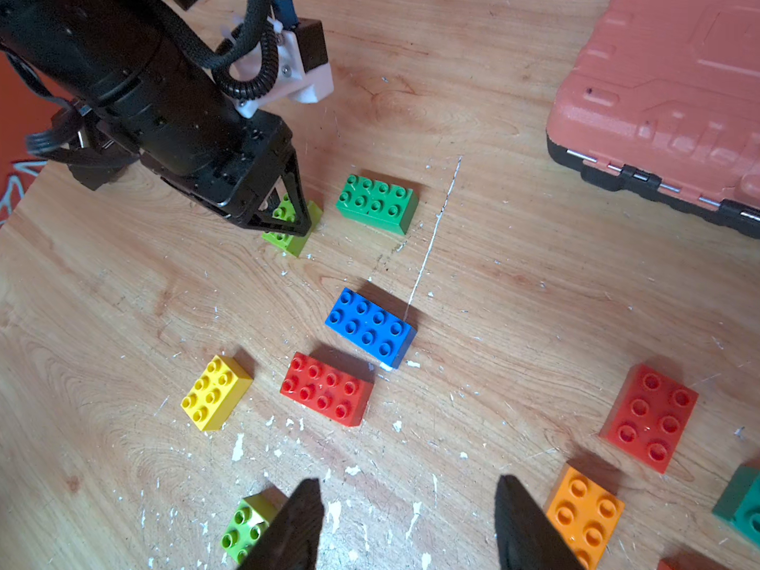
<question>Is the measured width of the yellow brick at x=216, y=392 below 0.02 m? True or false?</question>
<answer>false</answer>
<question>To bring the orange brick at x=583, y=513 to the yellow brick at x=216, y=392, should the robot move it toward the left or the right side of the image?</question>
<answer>left</answer>
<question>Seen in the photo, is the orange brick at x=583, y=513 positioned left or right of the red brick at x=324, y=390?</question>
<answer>right</answer>
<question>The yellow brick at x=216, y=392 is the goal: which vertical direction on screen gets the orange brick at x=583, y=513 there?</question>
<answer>up</answer>
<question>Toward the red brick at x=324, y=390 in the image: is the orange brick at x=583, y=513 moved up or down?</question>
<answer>up</answer>
